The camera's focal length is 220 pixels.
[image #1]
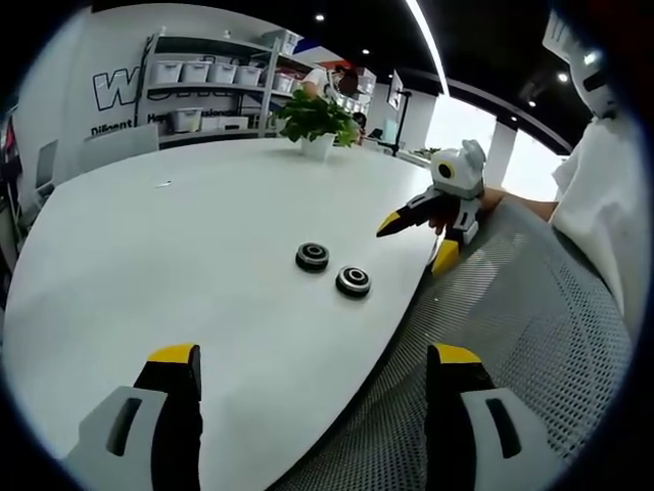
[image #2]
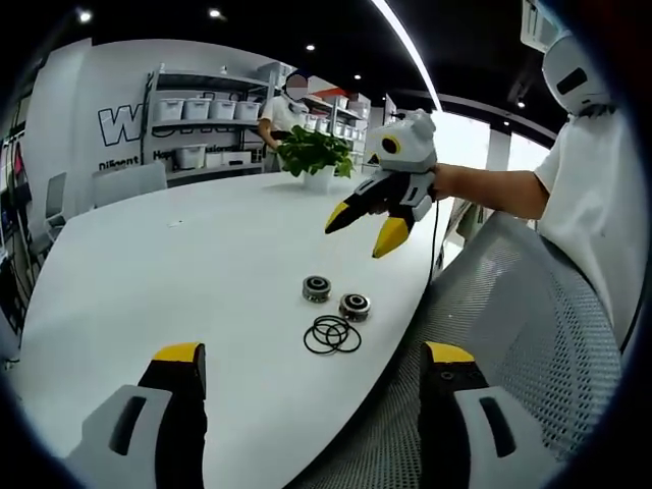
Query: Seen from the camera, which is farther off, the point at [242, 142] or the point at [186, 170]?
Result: The point at [242, 142].
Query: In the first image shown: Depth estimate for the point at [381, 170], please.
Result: 97.3 cm.
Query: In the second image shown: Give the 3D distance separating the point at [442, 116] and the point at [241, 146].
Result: 482.8 cm.
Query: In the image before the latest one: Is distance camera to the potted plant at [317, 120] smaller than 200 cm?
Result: Yes.
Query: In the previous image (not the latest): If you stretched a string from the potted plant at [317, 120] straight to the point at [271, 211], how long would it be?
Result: 59.6 cm.
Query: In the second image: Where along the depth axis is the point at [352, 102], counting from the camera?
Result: 379.1 cm.
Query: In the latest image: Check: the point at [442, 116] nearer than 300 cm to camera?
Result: No.
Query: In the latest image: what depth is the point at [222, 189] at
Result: 88.9 cm.
